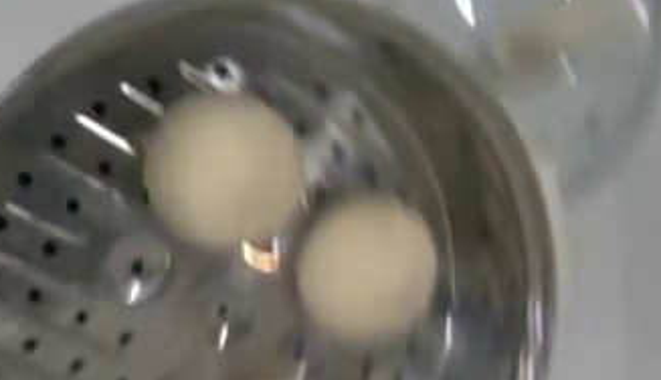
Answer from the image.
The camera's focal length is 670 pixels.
lens-to-pixel x=512, y=225 distance - 35.0 cm.
point-to-point distance pixel x=320, y=344–the steamer at pixel x=37, y=263 - 15.8 cm.
the steamer at pixel x=37, y=263 z distance from camera - 29.7 cm.
pixel x=425, y=199 distance from lens - 39.0 cm.
